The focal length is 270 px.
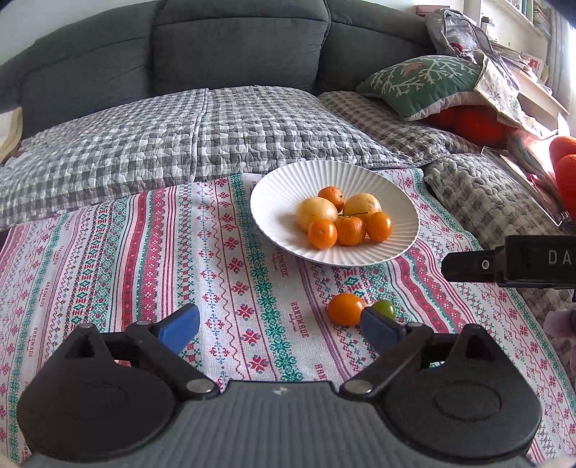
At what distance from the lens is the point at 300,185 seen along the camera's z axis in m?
0.37

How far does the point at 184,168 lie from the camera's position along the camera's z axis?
387 millimetres

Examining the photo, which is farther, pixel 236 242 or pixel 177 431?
pixel 236 242

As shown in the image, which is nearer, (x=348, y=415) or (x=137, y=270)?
(x=348, y=415)

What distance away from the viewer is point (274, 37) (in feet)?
2.17

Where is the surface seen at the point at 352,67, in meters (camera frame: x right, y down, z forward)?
(0.248, -0.615, 0.747)

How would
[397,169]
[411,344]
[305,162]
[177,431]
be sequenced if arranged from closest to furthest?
1. [177,431]
2. [411,344]
3. [305,162]
4. [397,169]

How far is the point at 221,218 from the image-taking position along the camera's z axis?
1.129ft

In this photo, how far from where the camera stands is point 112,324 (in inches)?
8.93

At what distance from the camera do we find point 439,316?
0.24 meters

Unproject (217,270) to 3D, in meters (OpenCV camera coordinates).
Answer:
(-0.068, 0.026, 0.286)

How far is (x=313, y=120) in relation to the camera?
495 millimetres

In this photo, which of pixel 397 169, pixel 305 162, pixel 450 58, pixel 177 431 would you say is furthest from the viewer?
pixel 450 58

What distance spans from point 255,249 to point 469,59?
3.078 ft

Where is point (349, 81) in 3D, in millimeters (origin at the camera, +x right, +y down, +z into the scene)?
(239, -565, 773)

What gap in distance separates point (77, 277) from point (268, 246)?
0.24 meters

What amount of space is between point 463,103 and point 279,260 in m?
0.59

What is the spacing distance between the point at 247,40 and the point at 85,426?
3.039ft

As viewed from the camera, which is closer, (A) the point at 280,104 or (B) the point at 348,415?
(B) the point at 348,415

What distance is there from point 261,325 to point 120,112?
713 millimetres

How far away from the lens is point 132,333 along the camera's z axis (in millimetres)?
85

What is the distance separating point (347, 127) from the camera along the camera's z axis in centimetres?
48.2

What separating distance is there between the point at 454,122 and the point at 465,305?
50.8 cm
